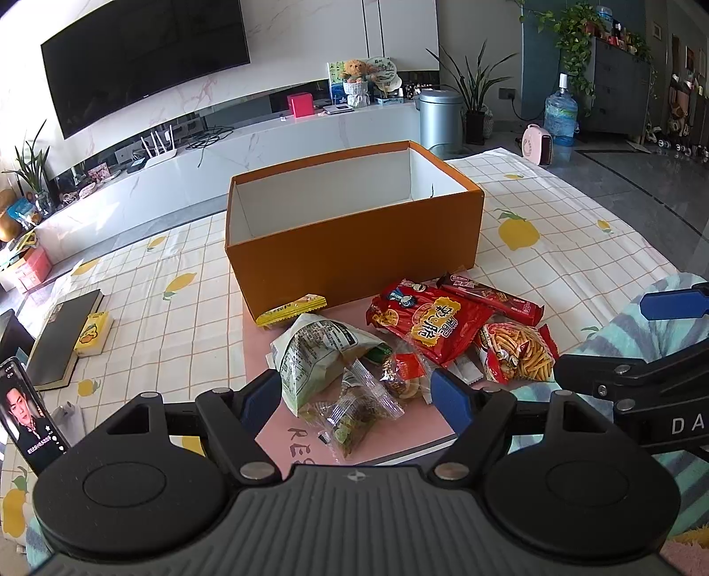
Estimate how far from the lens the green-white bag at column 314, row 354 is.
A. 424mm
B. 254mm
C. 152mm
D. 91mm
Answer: B.
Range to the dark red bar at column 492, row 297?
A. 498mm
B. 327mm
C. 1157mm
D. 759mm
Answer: B.
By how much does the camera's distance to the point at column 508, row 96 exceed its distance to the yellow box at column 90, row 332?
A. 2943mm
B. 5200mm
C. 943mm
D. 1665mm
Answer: D.
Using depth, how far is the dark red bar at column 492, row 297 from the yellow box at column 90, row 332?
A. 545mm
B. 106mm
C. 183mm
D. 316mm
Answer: A.
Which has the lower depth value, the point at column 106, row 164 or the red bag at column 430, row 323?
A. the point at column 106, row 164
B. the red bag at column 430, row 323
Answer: B.
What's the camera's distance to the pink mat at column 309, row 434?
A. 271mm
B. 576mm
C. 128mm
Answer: A.
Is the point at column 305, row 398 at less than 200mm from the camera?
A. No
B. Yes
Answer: A.
